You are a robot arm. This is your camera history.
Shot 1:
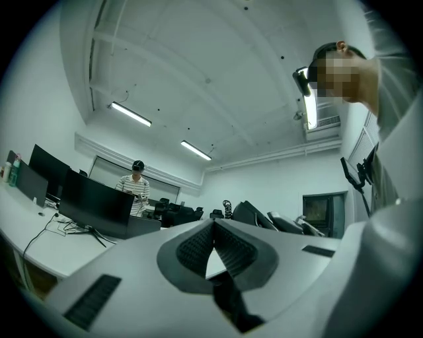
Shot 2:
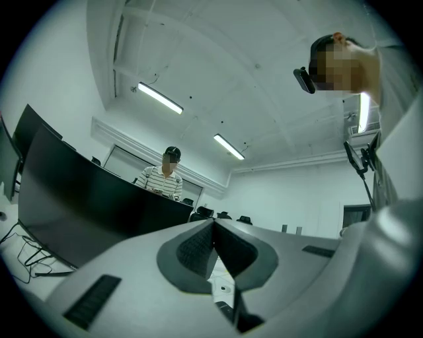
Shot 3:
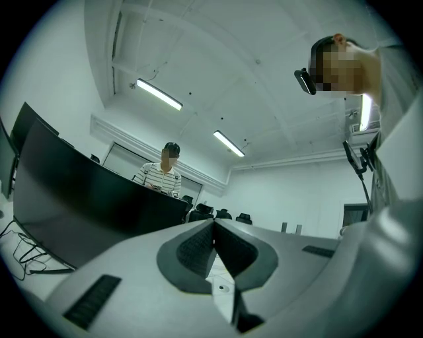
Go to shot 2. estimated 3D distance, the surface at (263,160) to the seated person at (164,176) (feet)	11.2
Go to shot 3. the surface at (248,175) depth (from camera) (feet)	12.1
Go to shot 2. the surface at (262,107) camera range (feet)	6.3
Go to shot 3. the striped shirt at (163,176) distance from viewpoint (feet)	3.2
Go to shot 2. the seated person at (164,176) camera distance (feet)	3.3
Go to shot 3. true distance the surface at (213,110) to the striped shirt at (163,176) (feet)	7.5
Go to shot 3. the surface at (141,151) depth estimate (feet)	8.8
